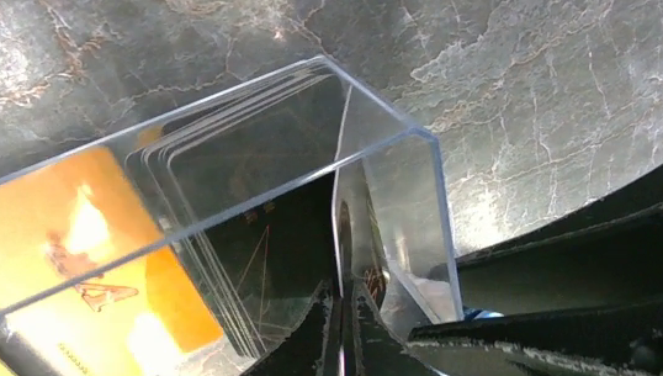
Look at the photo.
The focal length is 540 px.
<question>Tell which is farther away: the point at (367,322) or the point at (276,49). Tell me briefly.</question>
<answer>The point at (276,49), by depth.</answer>
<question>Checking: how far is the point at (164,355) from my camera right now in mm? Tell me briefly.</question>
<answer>197 millimetres or so.</answer>
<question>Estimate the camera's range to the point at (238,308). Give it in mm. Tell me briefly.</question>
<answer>I'd say 185 millimetres.</answer>
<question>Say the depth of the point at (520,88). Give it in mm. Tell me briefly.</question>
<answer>Its depth is about 198 millimetres.</answer>
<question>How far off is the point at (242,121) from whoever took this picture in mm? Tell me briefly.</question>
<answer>Roughly 165 millimetres from the viewpoint.</answer>
